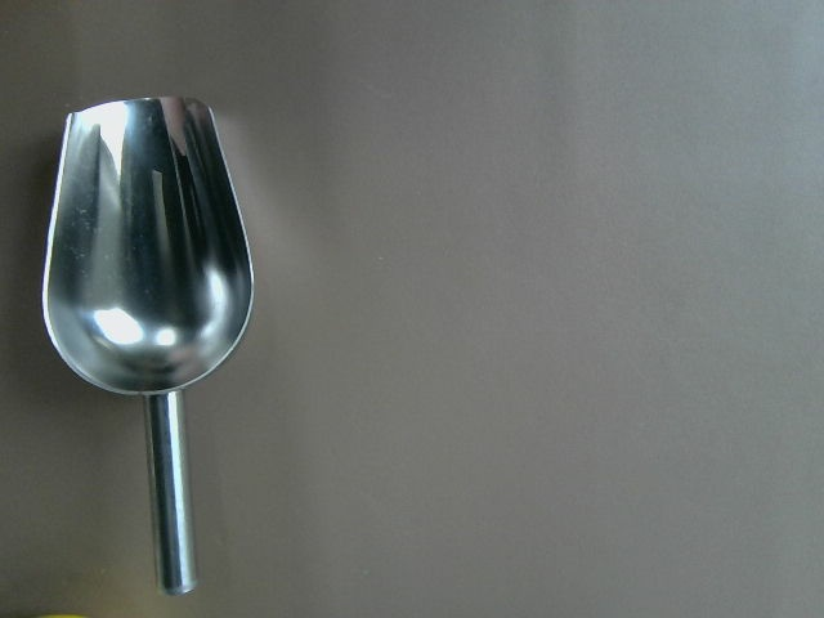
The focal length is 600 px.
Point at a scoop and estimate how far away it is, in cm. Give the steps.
Location: (148, 246)
Edge pixels: (53, 346), (237, 346)
Apparent span = 237 - 53 = 184 px
Actual span ~ 8.4 cm
Depth = focal length * actual span / apparent span = 600 * 8.4 / 184 = 27.4 cm
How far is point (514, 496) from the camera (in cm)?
34.1
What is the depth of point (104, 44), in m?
0.30
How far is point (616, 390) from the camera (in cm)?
33.7
